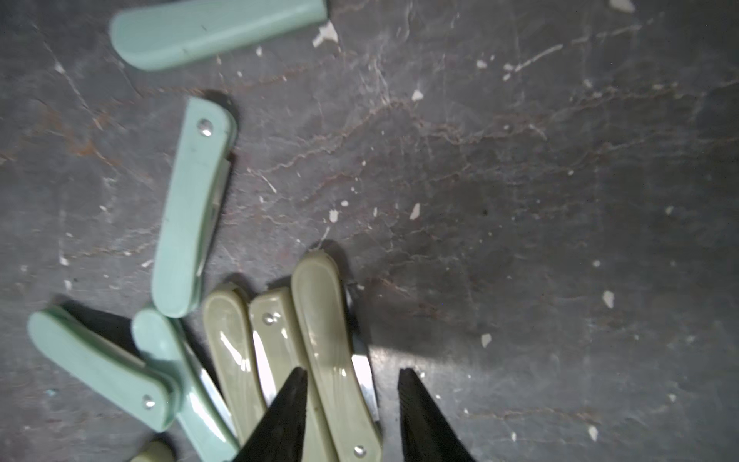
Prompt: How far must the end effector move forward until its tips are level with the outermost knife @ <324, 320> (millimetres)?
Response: 24 mm.

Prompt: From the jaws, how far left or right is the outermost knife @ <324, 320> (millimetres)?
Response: Left by 15 mm.

